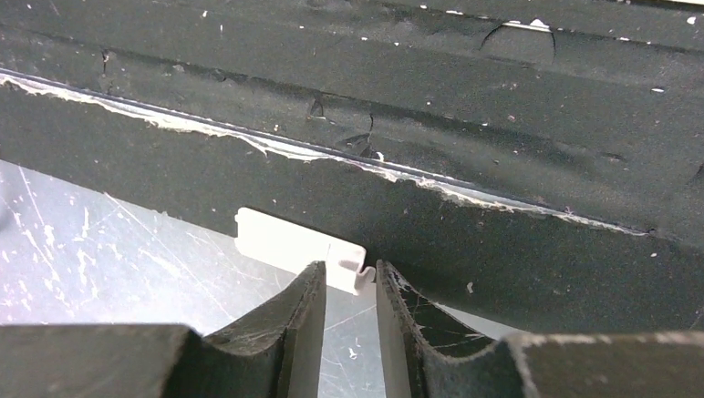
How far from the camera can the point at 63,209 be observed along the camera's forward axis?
0.209 m

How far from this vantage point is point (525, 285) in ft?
0.455

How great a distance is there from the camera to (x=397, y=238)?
148mm

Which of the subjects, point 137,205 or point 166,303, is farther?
point 166,303

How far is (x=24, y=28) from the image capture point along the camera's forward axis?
16.7 centimetres

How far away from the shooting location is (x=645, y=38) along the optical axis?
9.9cm

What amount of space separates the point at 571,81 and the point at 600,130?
0.055ft

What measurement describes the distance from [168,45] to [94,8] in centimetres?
3.4

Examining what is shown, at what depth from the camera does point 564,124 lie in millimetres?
115

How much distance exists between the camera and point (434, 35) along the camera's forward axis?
116mm

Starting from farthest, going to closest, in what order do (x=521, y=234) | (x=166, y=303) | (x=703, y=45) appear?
1. (x=166, y=303)
2. (x=521, y=234)
3. (x=703, y=45)

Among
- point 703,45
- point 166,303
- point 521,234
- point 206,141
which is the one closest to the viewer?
point 703,45

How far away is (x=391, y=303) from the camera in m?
0.100

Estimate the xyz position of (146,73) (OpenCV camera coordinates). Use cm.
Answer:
(-8.1, -5.0, 15.6)

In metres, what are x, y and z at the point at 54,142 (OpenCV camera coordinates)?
(-0.141, -0.027, 0.187)

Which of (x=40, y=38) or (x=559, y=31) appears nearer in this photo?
(x=559, y=31)

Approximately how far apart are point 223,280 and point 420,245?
4.00 inches

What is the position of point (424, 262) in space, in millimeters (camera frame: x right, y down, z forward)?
(27, 24, 148)

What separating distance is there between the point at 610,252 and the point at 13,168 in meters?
0.276

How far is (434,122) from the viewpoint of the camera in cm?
12.7

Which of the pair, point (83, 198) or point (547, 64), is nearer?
point (547, 64)

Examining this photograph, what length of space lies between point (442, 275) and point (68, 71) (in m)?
0.178

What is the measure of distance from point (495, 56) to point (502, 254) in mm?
66
